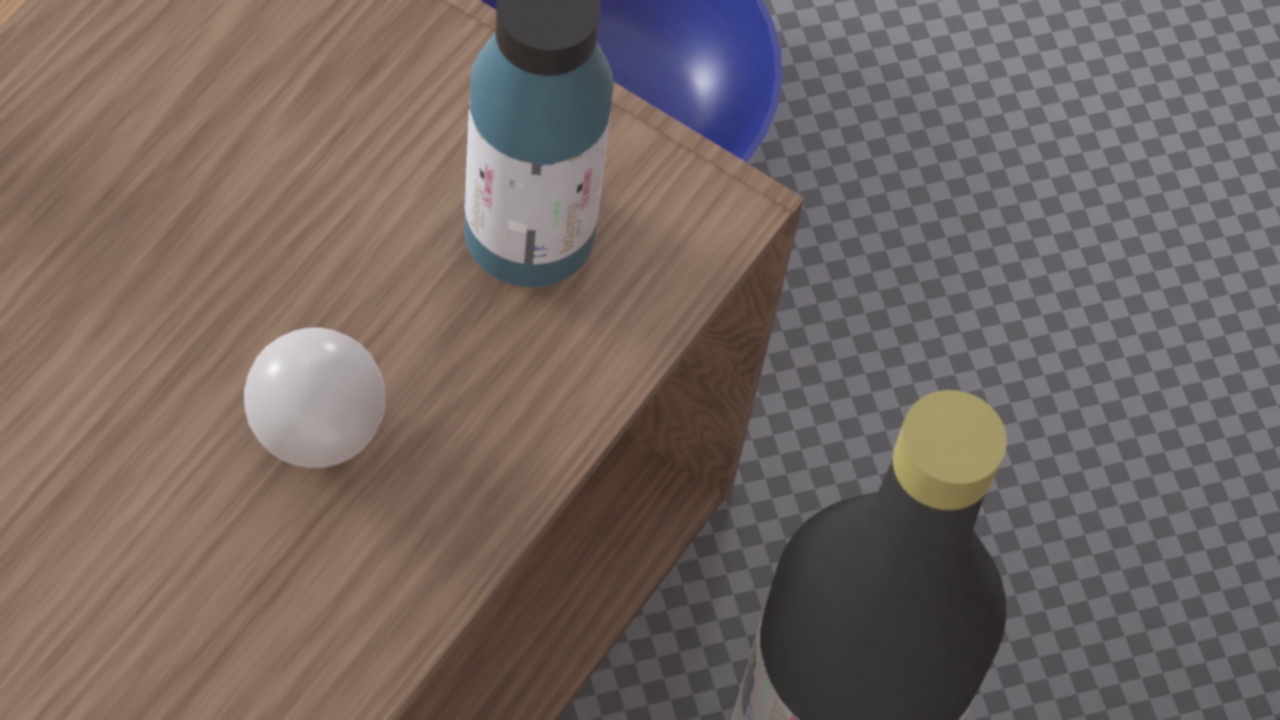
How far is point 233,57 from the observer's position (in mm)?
911

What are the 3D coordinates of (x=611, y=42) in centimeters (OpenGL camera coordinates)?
(-1.3, 14.0, -119.0)

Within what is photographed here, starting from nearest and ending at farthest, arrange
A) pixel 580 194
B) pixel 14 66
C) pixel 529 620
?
pixel 580 194 < pixel 14 66 < pixel 529 620

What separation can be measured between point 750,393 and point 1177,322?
0.235 meters

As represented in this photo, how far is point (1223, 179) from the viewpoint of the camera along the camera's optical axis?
118.7 centimetres

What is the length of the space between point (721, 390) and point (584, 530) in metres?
0.093

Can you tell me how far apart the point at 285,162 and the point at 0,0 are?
209mm

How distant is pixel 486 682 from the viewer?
3.407 ft

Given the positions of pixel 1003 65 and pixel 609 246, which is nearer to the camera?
pixel 609 246

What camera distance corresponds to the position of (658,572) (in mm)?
1067

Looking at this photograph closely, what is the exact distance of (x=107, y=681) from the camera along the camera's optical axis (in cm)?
80.0

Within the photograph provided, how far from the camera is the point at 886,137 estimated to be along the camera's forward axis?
46.60 inches

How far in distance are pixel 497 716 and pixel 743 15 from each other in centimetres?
32.6

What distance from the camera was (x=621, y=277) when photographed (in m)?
0.881

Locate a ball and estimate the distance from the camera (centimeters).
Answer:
(314, 397), 80.6 centimeters

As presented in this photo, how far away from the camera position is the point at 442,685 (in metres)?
1.036

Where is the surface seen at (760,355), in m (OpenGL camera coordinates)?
(0.044, 0.002, -0.987)

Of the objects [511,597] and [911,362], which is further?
[911,362]
